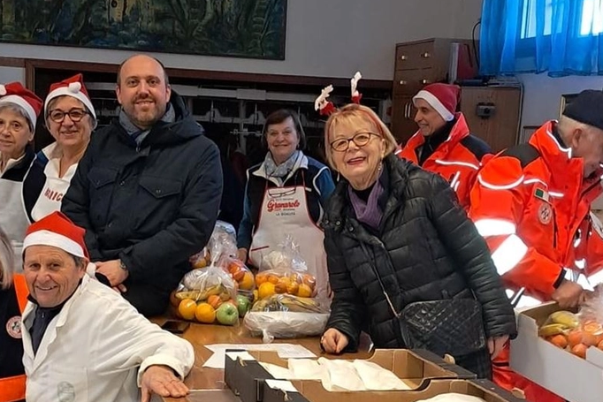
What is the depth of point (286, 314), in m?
2.438
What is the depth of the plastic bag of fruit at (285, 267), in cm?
280.7
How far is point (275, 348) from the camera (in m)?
2.211
